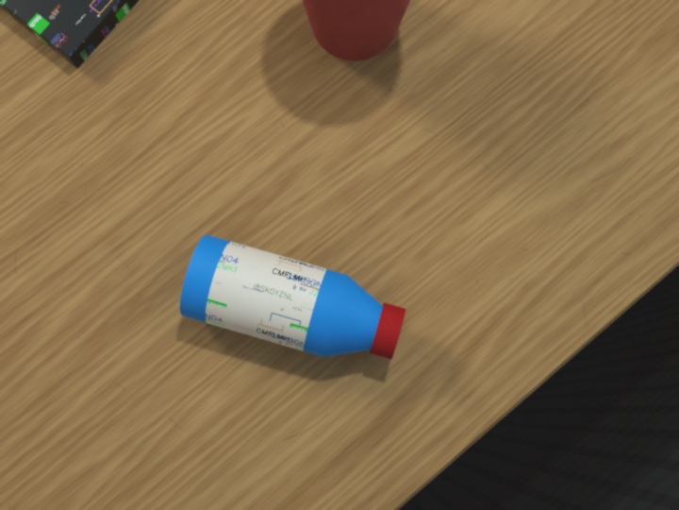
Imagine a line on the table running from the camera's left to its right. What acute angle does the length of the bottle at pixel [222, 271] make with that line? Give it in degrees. 16 degrees.
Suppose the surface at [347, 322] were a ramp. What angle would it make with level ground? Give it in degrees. 27 degrees.
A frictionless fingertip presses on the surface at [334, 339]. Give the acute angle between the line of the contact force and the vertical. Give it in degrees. 46 degrees.
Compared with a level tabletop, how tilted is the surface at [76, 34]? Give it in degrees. 0 degrees.
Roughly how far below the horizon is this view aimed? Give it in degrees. 80 degrees.
